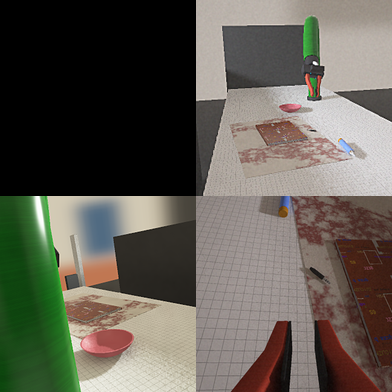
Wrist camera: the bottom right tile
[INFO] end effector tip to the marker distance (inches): 12.5
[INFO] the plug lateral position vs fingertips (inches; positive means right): 1.1
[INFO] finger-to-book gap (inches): 8.3
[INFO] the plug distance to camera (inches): 10.6
